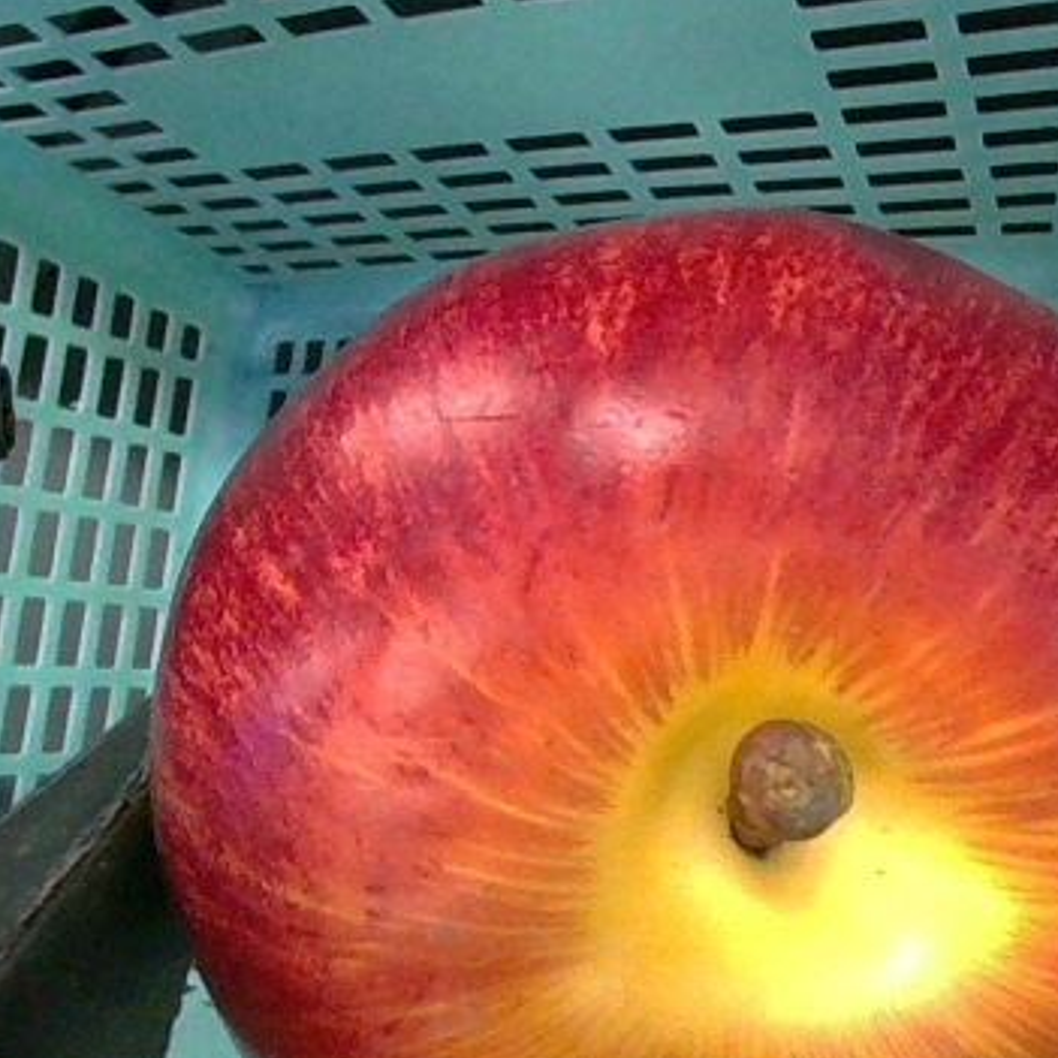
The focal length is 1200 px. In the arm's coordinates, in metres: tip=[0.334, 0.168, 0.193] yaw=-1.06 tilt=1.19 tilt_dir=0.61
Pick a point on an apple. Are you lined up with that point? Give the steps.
Apple: pixel (736, 643)
Going straight down, the gripper lands at: (692, 711)
Gap right in the image ~ 0.008 m
Gap up in the image ~ -0.011 m, ignoring height (the point only appears above the landing spot because of the viewpoint)
Image right, in the arm's axes = (cos(yaw), sin(yaw)) = (cos(-1.06), sin(-1.06)) = (0.489, -0.872)
Image up, in the arm's axes = (-sin(yaw), cos(yaw)) = (0.872, 0.489)
Move = gap right * image right + gap up * image up = 0.008 * (0.489, -0.872) + (-0.011) * (0.872, 0.489) = (-0.006, -0.012) m
Goal = tip + move = (0.334, 0.168) + (-0.006, -0.012) = (0.328, 0.156) m
Distance to move = sqrt((-0.006)**2 + (-0.012)**2) = 0.013 m
Lined up (within 0.02 m)? 0.013 < 0.02, so yes
